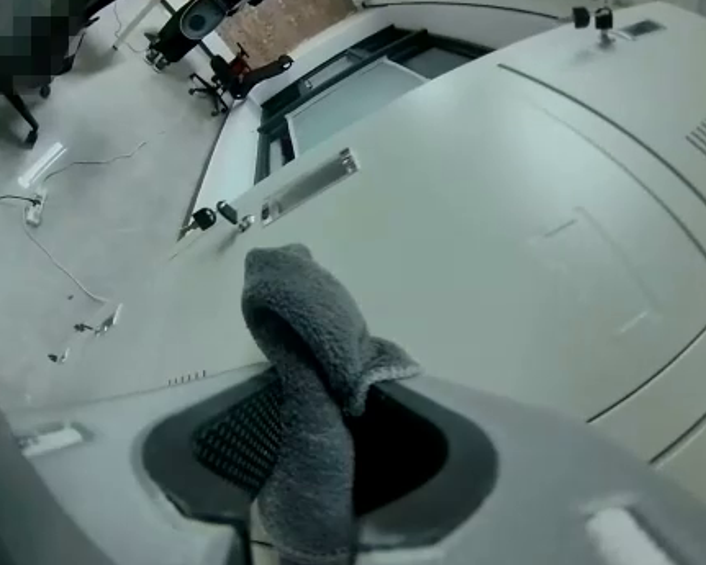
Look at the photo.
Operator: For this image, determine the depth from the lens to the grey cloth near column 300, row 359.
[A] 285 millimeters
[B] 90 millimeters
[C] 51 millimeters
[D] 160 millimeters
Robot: B
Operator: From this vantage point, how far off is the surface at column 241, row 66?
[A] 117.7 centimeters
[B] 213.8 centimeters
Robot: B
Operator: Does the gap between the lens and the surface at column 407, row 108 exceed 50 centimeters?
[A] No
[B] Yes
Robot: A
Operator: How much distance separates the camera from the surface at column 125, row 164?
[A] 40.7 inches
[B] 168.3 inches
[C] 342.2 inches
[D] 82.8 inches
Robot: A
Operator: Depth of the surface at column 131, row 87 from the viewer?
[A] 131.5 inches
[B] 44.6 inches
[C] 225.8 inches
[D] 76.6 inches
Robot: B
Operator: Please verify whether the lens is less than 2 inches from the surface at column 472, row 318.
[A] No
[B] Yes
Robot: A
